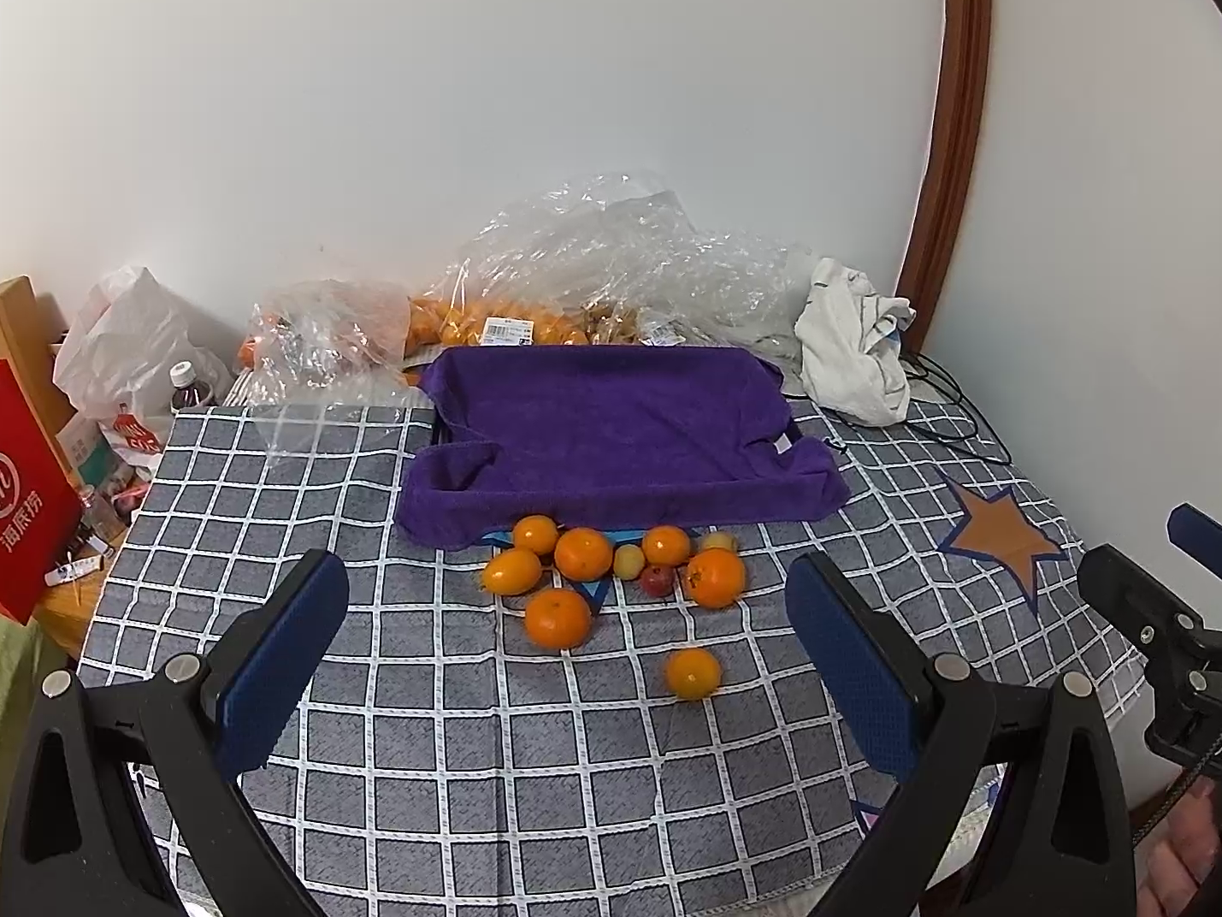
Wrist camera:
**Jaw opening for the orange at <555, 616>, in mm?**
about 42 mm

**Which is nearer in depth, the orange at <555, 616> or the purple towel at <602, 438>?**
the orange

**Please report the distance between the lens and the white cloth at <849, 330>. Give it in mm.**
about 529 mm

